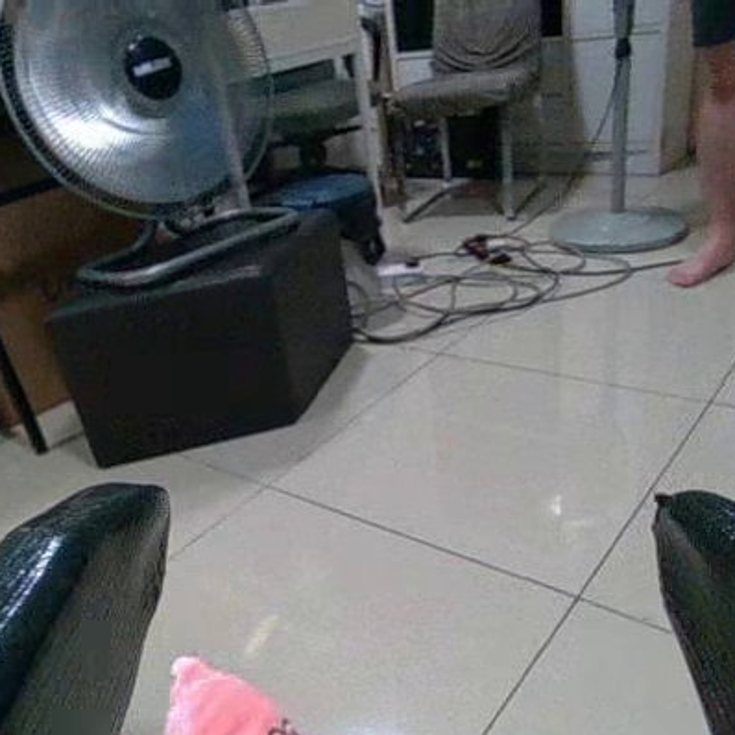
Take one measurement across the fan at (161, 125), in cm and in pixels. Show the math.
Physical span ≈ 40.5 cm
Endpoints: (32, 151), (269, 105)
Apparent span = √((269 - 32)² + (151 - 105)²) = 241 px
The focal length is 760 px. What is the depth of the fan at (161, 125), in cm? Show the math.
Depth = focal length · physical span / apparent span = 760 · 40.5 / 241 = 127.7 cm
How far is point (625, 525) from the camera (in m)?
1.020
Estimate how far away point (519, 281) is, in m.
1.782
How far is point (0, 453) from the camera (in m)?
1.444
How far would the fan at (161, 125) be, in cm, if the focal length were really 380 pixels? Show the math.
Depth = focal length · physical span / apparent span = 380 · 40.5 / 241 = 63.9 cm
